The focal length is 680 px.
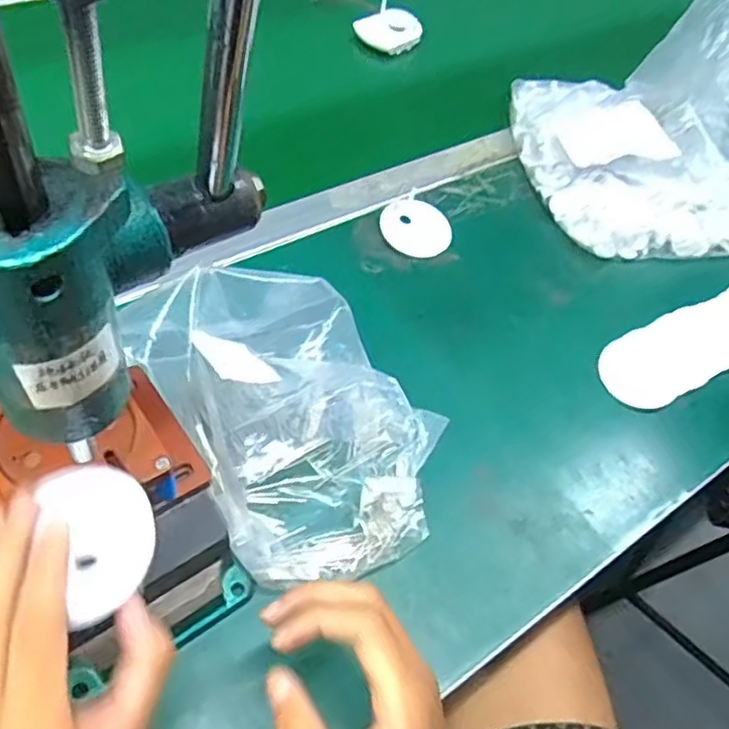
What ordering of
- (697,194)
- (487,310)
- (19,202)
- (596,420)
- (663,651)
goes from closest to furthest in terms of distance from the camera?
(19,202) → (596,420) → (487,310) → (697,194) → (663,651)

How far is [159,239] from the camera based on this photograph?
24.2cm

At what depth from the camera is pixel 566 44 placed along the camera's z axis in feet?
4.865

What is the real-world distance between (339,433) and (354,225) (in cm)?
20.7

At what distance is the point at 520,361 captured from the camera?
544 millimetres

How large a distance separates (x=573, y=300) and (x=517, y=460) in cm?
18.8

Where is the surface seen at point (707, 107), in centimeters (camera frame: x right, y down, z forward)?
(32.4, -24.3, 64.8)

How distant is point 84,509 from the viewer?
0.284 m

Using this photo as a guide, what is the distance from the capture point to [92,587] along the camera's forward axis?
0.269 meters

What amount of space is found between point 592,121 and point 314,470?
18.21 inches

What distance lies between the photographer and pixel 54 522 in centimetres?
27.8

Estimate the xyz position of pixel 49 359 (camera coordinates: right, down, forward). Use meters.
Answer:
(-0.098, -0.001, 0.212)

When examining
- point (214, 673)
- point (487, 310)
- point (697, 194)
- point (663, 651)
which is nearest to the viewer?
point (214, 673)

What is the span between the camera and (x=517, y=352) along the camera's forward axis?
0.552 metres

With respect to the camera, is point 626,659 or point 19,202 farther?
point 626,659

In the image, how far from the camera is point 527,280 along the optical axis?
0.605 meters

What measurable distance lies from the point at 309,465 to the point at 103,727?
21.1 cm

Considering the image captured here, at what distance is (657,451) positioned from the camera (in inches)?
20.45

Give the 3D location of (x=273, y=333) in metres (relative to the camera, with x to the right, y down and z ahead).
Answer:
(-0.066, -0.023, 0.497)

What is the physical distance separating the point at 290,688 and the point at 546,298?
15.96 inches

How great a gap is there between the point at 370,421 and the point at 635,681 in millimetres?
1011

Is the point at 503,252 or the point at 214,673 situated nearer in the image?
the point at 214,673

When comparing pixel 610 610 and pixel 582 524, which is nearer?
pixel 582 524
